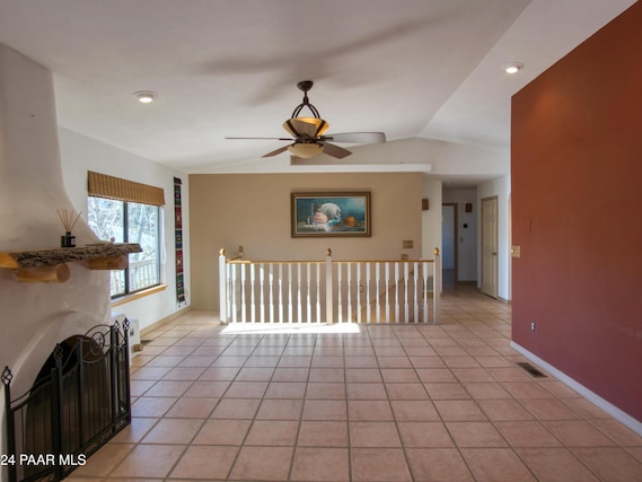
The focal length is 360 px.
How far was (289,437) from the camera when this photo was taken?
2450 millimetres

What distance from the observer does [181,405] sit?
2943mm

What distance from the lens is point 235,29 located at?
2.32m

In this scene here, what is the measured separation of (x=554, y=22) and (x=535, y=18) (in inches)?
6.1

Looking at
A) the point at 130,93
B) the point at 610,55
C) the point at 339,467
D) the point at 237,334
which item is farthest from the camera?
the point at 237,334

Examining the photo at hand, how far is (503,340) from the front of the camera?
4.36 m

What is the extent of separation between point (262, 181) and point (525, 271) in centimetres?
448

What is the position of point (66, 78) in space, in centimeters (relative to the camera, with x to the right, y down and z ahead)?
(-186, -119, 268)

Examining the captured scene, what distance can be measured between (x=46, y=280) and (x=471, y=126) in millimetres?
5464

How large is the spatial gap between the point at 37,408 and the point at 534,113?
460cm

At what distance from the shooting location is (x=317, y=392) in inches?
122

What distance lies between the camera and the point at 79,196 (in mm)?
3754

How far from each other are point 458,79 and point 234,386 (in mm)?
3817

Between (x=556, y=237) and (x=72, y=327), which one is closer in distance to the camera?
(x=72, y=327)

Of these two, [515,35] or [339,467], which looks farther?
[515,35]

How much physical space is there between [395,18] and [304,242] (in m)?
4.44

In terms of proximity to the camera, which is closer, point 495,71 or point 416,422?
point 416,422

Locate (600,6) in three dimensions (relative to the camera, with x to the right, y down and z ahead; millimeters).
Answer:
(1920, -1609, 2363)

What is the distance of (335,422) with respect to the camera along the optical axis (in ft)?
8.57

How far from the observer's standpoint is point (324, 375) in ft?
11.3

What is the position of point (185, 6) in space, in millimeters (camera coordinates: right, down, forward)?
(-757, -1317, 2030)

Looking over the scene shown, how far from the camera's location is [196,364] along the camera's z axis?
12.6 ft

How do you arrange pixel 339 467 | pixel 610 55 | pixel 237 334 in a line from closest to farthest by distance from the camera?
pixel 339 467, pixel 610 55, pixel 237 334
